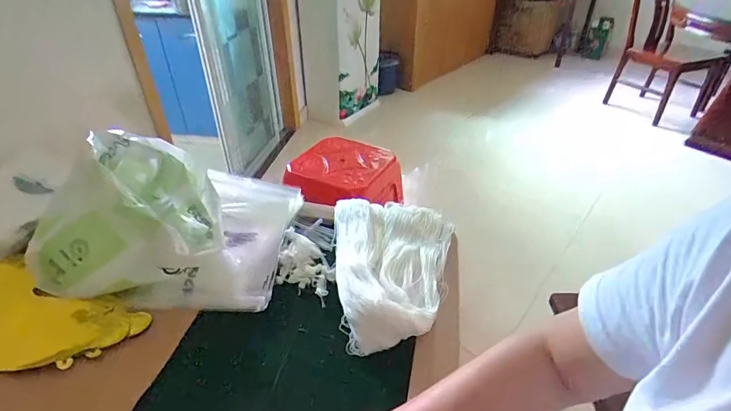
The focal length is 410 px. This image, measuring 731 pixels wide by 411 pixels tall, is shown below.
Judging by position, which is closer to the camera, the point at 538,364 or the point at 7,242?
the point at 538,364

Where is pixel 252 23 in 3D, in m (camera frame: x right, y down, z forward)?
(-0.672, -1.082, 2.419)

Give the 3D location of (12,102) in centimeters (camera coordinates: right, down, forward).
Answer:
(-132.2, -38.7, 152.7)

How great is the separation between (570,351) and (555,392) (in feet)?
0.133

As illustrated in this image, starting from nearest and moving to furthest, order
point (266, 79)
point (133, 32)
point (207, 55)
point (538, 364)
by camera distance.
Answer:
1. point (538, 364)
2. point (133, 32)
3. point (207, 55)
4. point (266, 79)

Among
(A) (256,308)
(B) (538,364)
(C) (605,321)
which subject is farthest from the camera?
(A) (256,308)

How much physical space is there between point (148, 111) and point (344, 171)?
843mm

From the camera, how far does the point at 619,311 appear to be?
1.005ft

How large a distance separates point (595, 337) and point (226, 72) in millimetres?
2266

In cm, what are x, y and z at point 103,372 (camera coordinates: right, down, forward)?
(-31.8, 20.3, 49.5)

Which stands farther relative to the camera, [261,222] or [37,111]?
[37,111]

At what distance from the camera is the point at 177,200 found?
0.654 metres

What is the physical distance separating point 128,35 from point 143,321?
1.183m

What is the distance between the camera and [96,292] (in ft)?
1.941

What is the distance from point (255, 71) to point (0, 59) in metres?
1.356

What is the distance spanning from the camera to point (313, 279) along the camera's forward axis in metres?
0.614

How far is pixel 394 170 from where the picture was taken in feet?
4.502

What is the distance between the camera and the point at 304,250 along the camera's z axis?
25.59 inches

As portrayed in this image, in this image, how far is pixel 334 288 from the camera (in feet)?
1.964

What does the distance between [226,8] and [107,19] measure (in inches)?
36.24

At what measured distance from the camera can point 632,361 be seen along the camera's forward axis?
291 millimetres

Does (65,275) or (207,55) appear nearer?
(65,275)

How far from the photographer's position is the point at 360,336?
20.32 inches
